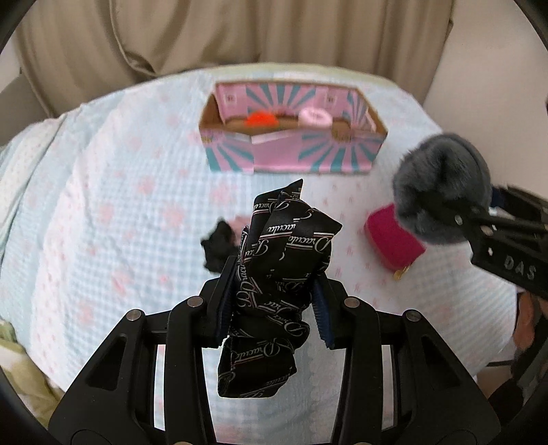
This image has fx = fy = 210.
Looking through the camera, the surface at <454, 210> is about 99 mm away.
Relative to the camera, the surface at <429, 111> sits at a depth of 707 mm.
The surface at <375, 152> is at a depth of 346 mm.
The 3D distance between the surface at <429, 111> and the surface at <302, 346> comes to 1051 mm.
